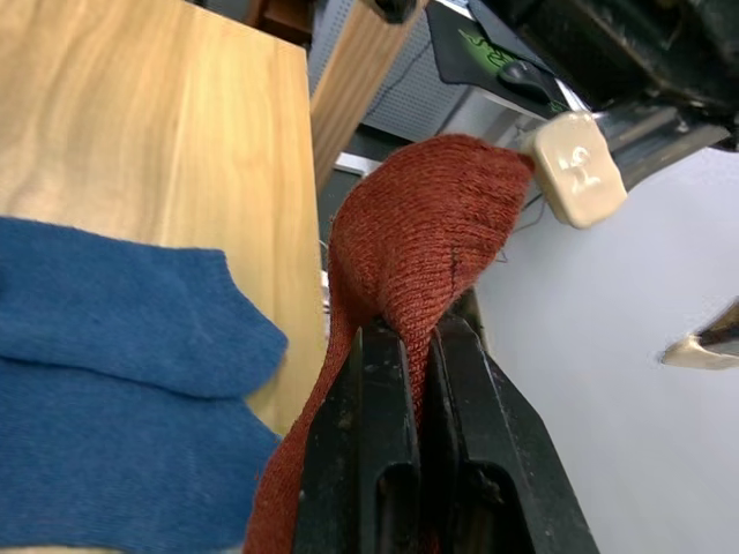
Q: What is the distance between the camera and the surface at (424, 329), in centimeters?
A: about 7.7 centimeters
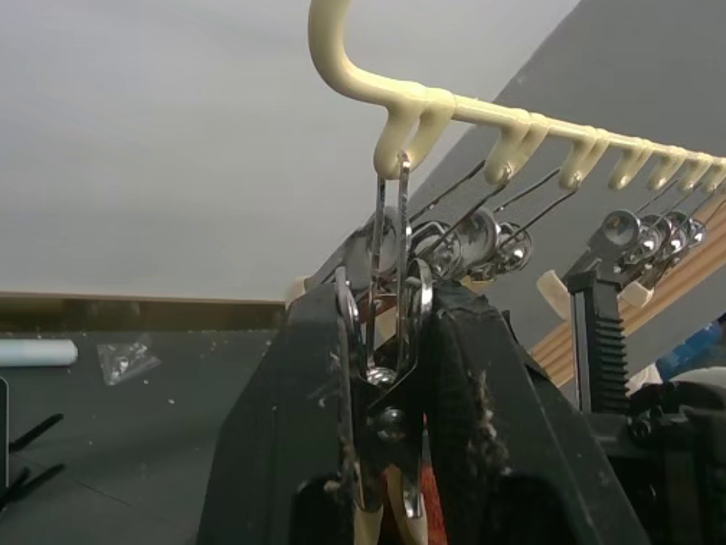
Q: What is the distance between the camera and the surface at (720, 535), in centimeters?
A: about 11.3 centimeters
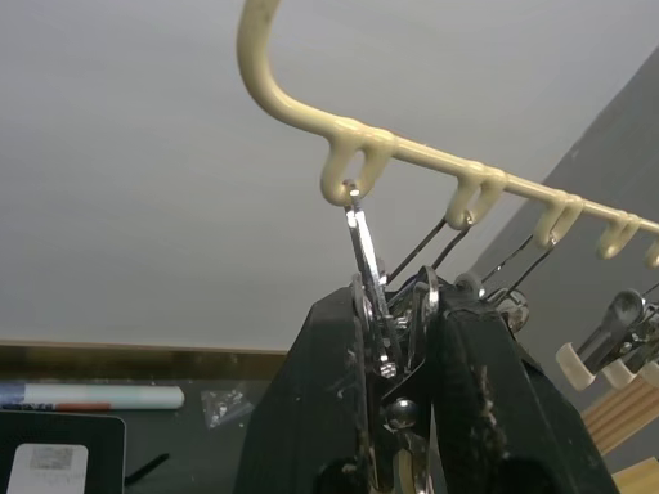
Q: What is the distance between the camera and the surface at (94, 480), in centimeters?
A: about 86.2 centimeters
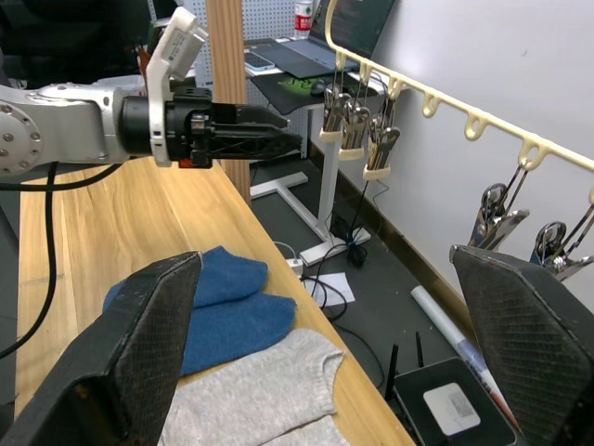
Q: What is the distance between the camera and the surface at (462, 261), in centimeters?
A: about 10.1 centimeters
